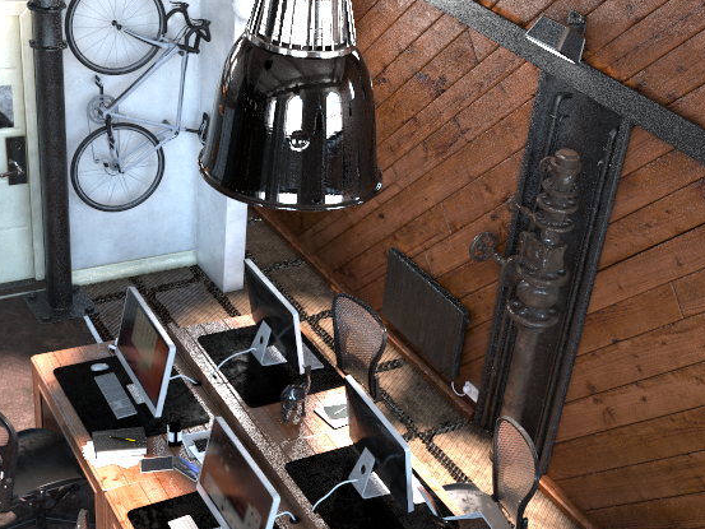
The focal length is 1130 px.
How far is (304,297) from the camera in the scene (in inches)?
377

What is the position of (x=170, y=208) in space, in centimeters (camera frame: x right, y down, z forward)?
(-148, -45, 954)

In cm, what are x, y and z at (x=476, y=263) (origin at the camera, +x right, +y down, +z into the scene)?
(87, -1, 796)

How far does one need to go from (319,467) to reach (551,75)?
2757 mm

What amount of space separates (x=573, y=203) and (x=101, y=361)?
3.10m

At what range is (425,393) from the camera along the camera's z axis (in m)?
8.54

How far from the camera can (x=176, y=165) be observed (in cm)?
937

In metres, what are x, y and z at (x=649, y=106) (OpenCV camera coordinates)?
(1.64, -0.88, 6.20)

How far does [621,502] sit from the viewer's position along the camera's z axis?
703 centimetres

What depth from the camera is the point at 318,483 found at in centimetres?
639

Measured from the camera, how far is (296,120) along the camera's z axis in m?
2.55

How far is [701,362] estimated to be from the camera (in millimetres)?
6227

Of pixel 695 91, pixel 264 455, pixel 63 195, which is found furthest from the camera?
pixel 63 195

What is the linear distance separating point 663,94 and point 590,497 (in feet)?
8.93

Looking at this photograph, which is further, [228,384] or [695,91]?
[228,384]

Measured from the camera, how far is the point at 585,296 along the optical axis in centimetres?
694

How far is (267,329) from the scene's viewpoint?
7.29 meters

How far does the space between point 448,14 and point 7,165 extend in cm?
353

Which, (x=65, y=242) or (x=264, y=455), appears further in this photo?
(x=65, y=242)

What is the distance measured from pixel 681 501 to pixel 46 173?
5009 millimetres

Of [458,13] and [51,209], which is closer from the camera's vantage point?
[458,13]

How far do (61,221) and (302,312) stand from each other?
2.00 m

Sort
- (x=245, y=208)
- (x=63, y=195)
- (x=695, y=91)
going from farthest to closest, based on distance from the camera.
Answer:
(x=245, y=208) > (x=63, y=195) > (x=695, y=91)
